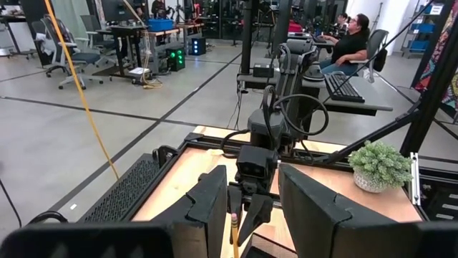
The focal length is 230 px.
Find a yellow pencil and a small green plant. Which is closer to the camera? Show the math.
Yellow pencil: at (234, 223), depth ~ 33.1 cm
Small green plant: at (377, 160), depth ~ 62.7 cm
Depths: 33.1 < 62.7
Closer: yellow pencil
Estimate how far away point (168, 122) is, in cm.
287.4
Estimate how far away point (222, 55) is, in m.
5.988
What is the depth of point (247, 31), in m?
1.197
